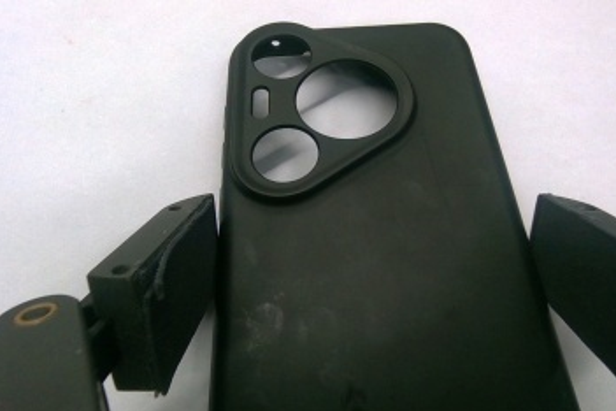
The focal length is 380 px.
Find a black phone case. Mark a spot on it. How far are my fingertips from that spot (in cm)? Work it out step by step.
Where the fingertips would meet: at (367, 217), depth ≈ 11.2 cm
Black phone case: at (383, 320), depth ≈ 7.7 cm
Ahead = object depth − fingertip depth = 7.7 − 11.2 = -3.5 cm
Right of the fingertips ≈ 0.0 cm
Down from the fingertips ≈ 2.0 cm
Straight-line distance = √(ahead² + right² + down²) = √((-3.5)² + 0.0² + 2.0²) = 4.0 cm
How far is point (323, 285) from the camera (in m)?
0.080
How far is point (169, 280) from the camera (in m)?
0.067
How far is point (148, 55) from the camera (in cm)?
13.5
